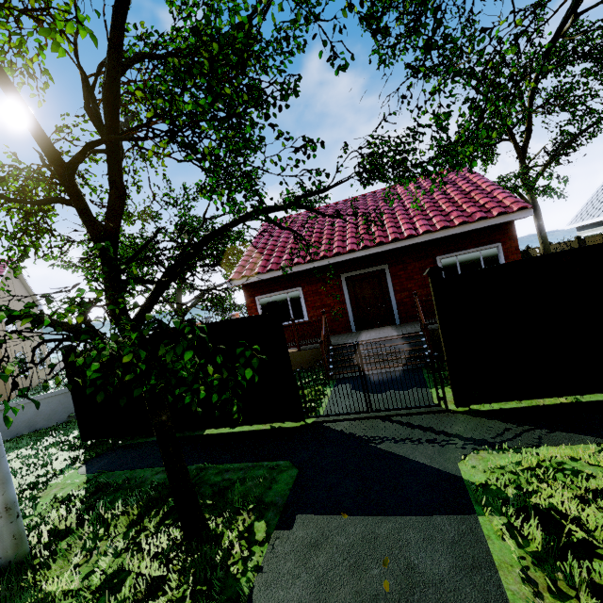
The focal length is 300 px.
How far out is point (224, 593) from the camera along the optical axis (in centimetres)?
305

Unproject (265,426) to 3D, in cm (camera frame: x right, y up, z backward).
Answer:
(-81, -277, -669)

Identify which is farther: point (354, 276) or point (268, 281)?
point (268, 281)

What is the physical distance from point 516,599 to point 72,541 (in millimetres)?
5443

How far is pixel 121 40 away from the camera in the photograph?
8.96 ft

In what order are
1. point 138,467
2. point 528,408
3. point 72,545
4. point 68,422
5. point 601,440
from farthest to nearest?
point 68,422, point 138,467, point 528,408, point 72,545, point 601,440

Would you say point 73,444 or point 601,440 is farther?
point 73,444

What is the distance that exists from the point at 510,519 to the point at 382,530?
4.32ft

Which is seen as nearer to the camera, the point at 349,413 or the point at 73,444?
the point at 349,413

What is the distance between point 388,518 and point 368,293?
8456 mm

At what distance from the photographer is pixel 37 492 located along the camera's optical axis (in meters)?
5.98

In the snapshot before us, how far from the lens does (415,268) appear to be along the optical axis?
10.7 m

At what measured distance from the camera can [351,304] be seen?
37.6 feet

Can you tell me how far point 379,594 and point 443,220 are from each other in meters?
10.0

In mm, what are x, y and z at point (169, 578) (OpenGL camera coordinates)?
(-1478, -3087, -3365)

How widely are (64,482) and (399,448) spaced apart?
22.1ft

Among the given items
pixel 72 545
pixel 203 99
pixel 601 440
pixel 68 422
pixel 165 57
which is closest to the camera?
pixel 203 99

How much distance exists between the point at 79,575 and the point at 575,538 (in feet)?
16.9

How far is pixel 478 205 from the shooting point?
10289mm

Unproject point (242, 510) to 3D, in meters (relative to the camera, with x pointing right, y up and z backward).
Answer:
(-0.81, -2.87, -4.15)

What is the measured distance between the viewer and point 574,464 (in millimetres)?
3654

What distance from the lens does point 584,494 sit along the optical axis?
3.16m

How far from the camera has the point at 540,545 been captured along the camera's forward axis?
2729 mm
